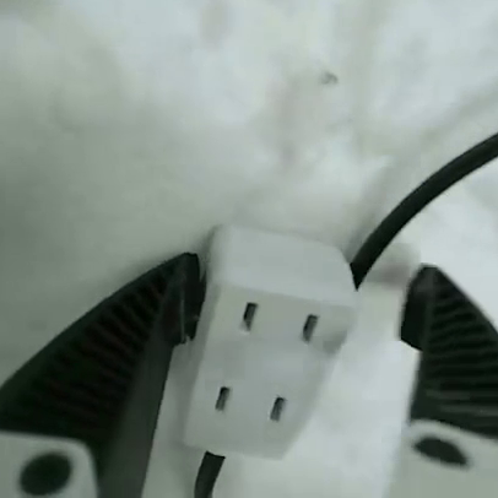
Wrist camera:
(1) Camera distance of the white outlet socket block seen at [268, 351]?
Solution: 12.6 centimetres
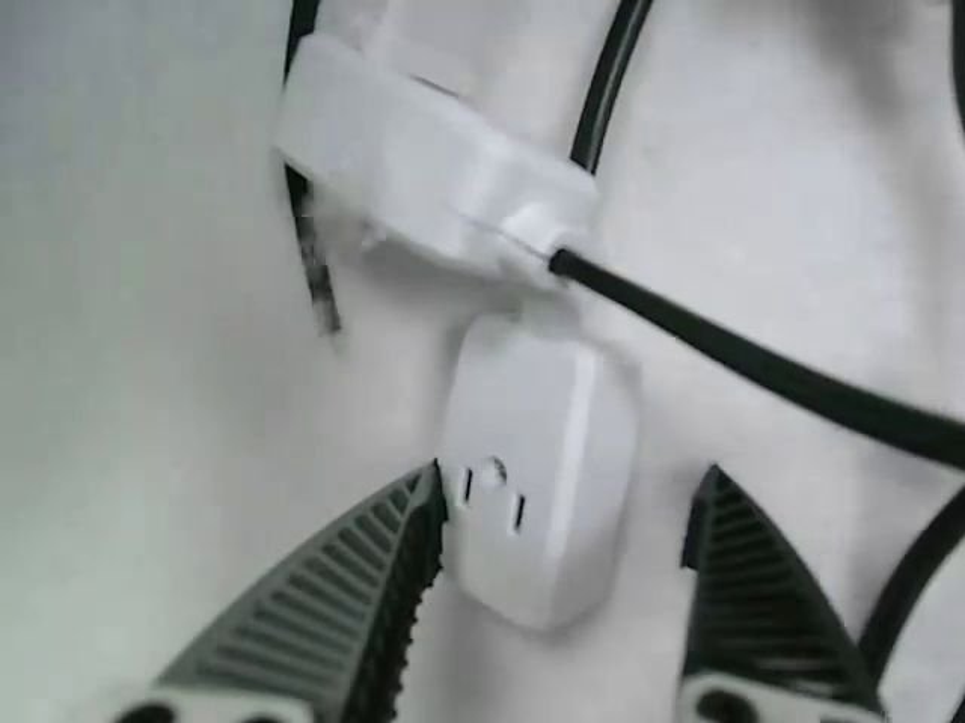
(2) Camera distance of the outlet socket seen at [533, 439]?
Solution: 13.1 centimetres
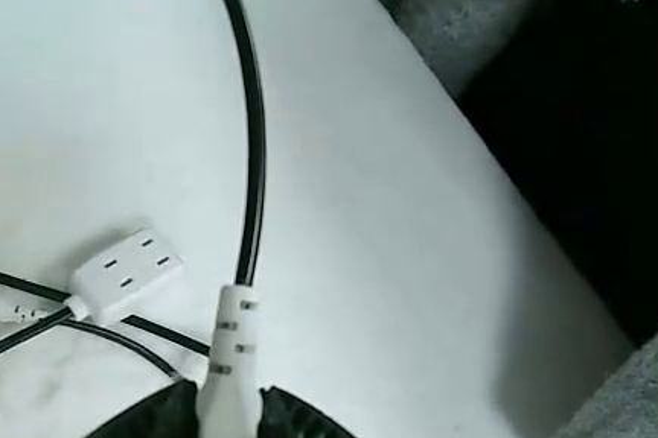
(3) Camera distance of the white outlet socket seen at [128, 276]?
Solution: 32.8 centimetres
